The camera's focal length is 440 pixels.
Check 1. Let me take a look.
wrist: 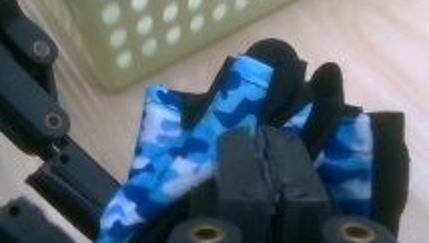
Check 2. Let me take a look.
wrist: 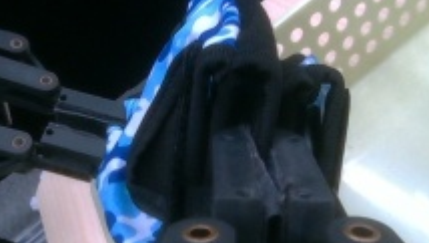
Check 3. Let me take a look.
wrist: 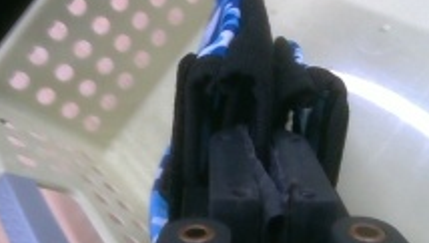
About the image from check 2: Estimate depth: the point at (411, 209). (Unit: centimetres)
23.5 cm

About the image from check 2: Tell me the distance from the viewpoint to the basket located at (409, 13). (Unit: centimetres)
28.7 cm

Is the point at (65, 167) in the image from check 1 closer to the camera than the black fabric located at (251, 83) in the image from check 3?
no

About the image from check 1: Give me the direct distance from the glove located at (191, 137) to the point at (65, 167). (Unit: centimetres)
4.5 cm

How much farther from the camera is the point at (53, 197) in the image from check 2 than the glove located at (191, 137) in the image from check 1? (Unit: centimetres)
25.9 cm

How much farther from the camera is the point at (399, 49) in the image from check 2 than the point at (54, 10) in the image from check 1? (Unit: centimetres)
3.9 cm

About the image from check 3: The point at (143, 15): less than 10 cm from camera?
no

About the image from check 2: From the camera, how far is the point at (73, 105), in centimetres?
18.7 cm

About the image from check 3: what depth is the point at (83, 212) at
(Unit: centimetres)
18.5 cm

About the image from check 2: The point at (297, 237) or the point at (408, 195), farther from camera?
the point at (408, 195)

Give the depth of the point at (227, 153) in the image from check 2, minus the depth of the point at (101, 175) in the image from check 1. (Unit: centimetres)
-4.4 cm

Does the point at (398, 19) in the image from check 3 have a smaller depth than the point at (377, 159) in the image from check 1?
no

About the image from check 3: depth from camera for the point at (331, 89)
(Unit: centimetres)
11.3 cm

